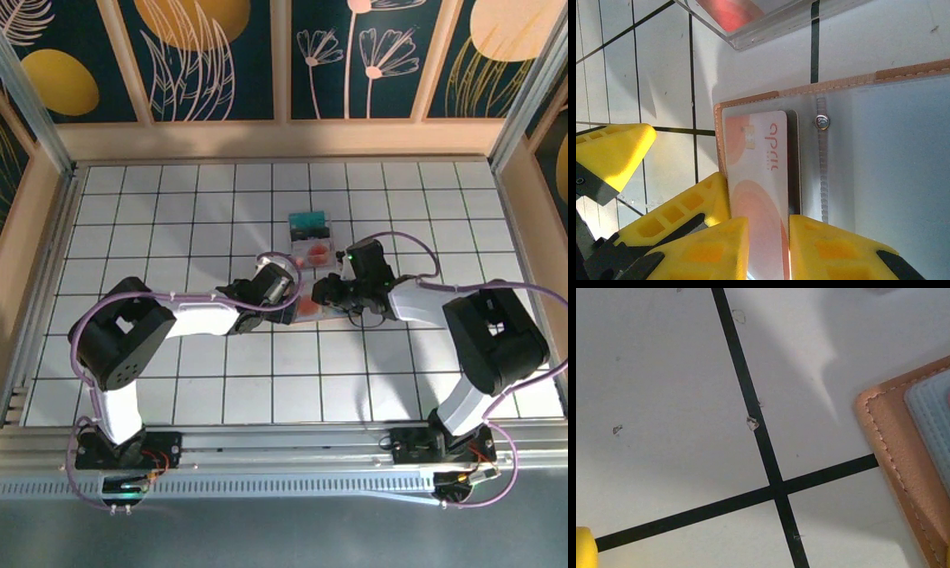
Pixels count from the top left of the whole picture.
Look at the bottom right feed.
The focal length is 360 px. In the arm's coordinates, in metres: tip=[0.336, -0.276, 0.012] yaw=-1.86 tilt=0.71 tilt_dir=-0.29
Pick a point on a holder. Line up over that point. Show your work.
Holder: pixel (896, 460)
Where the gripper would land: (771, 544)
Error right in the image ≈ 0.036 m
Error up in the image ≈ 0.023 m
Image right, in the arm's axes = (cos(yaw), sin(yaw)) = (cos(-1.86), sin(-1.86)) = (-0.285, -0.958)
Image up, in the arm's axes = (-sin(yaw), cos(yaw)) = (0.958, -0.285)
Move = error right * image right + error up * image up = 0.036 * (-0.285, -0.958) + 0.023 * (0.958, -0.285) = (0.012, -0.041) m
Goal = tip + move = (0.336, -0.276) + (0.012, -0.041) = (0.348, -0.317) m
Distance to move = sqrt(0.012^2 + (-0.041)^2) = 0.043 m
Lined up already (within 0.02 m)? 0.043 >= 0.02, so no
